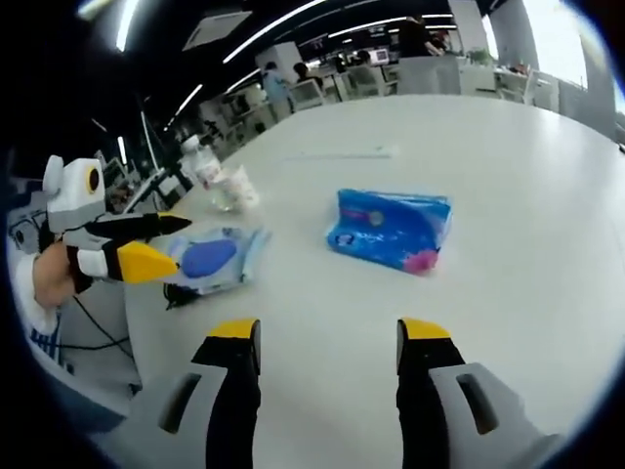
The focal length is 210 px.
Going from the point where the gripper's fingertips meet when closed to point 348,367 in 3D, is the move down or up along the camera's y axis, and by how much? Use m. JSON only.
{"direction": "down", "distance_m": 0.058}

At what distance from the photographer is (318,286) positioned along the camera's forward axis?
20.9 centimetres

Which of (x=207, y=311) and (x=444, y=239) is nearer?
(x=444, y=239)

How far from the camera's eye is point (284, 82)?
294.1 cm

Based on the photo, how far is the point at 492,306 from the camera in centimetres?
12.5

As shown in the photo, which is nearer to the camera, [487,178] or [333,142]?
[487,178]

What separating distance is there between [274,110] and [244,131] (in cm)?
125.5

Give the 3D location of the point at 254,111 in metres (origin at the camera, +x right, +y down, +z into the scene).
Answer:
(-1.568, -2.626, 3.933)

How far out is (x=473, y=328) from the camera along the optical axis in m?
0.122

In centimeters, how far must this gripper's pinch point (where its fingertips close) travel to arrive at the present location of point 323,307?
6.6

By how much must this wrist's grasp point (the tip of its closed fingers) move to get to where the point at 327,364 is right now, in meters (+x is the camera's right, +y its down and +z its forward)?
(-0.008, 0.059, 0.019)

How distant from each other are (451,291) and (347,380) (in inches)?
4.62

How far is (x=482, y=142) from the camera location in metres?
0.295

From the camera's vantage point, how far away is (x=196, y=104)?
3575mm

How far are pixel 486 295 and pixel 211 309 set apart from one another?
12.34 inches

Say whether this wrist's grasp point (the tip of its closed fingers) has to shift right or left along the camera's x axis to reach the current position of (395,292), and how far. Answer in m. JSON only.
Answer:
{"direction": "right", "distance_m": 0.054}

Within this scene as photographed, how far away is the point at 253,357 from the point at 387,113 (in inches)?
26.48

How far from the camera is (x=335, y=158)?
16.25 inches

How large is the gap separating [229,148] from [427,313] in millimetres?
4959

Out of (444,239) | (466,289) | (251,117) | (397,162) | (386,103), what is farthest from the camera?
(251,117)

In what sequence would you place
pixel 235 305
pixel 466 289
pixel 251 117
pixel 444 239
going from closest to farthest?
pixel 466 289 → pixel 444 239 → pixel 235 305 → pixel 251 117

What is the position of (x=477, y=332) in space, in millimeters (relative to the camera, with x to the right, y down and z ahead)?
(124, 85, 118)

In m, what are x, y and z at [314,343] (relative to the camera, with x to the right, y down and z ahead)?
(-0.008, 0.103, 0.165)

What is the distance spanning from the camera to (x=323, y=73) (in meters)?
2.708

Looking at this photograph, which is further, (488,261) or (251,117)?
(251,117)

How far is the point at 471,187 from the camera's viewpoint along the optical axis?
22.9cm

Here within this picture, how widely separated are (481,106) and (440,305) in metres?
0.674
